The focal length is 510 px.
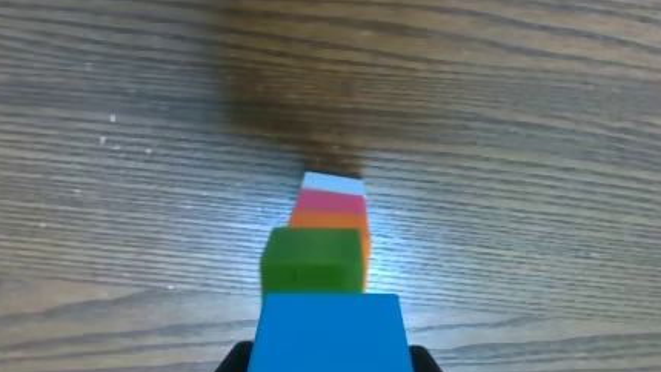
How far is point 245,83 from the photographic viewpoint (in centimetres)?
21.4

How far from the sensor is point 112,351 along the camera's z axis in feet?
0.80

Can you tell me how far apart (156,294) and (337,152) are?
0.359 ft

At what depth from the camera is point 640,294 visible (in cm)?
23.2

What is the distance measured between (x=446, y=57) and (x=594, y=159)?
0.257 ft

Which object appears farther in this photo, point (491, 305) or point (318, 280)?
point (491, 305)

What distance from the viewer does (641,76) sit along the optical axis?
0.21 metres

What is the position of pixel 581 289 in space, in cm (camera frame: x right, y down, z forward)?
(11.7, 4.8, 23.2)

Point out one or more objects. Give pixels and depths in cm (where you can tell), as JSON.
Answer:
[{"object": "green cube", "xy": [315, 262]}, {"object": "orange cube", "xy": [332, 217]}, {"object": "blue cube", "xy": [329, 352], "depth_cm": 8.0}]

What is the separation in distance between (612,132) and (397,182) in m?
0.09

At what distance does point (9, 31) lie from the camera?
0.695 ft

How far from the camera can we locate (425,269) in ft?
0.76

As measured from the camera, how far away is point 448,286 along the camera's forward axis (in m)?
0.23

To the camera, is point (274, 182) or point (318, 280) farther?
point (274, 182)

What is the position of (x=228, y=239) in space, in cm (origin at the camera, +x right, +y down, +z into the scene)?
(-4.7, 2.4, 22.9)

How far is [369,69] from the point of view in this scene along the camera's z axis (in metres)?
0.21

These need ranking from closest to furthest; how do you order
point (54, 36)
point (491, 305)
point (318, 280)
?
point (318, 280)
point (54, 36)
point (491, 305)

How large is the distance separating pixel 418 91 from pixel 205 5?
0.09m
